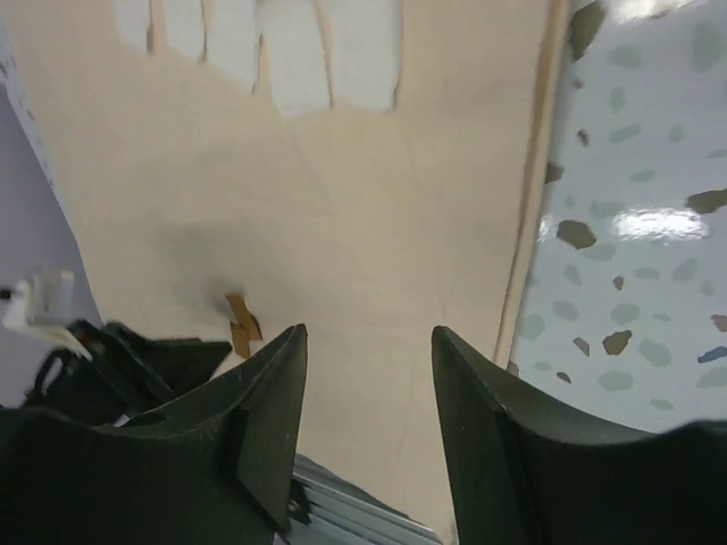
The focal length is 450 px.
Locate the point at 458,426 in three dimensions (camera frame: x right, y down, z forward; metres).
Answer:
(0.020, 0.035, 0.106)

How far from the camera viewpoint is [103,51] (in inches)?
16.18

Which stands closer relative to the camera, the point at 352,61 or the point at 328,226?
the point at 352,61

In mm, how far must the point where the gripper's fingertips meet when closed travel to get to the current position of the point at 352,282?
207

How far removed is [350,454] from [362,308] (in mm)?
189

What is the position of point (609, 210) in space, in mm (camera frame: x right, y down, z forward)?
(125, -36, 233)

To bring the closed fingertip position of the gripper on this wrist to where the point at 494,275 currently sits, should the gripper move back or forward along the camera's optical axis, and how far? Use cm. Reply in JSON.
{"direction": "forward", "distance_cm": 13.3}

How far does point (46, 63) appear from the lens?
1.555 ft

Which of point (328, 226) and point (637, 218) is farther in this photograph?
point (328, 226)

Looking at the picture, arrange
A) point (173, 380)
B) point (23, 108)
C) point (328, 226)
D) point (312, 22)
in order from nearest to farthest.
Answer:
point (312, 22) < point (328, 226) < point (173, 380) < point (23, 108)

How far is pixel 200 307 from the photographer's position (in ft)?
1.68

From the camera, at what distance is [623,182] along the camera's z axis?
0.735 ft

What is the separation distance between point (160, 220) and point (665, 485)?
51.9cm

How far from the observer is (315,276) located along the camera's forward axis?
37.7 cm

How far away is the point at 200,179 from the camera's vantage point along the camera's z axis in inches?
16.20

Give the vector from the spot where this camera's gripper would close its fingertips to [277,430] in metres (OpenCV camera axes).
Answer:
(-0.021, 0.017, -0.046)

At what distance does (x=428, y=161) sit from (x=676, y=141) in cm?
12.7

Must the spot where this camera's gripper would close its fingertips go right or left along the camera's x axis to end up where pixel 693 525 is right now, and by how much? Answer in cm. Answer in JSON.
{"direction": "right", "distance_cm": 2.6}

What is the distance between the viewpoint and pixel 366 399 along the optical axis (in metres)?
0.41

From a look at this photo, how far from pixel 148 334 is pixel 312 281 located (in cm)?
36.8

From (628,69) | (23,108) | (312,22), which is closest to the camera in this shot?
(628,69)

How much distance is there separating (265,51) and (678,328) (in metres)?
0.31

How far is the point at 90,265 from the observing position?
0.64m

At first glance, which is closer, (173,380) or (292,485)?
(173,380)

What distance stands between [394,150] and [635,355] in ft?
0.62

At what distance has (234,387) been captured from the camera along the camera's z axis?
0.09 metres

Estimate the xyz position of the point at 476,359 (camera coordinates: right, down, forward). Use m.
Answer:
(0.025, 0.020, 0.109)
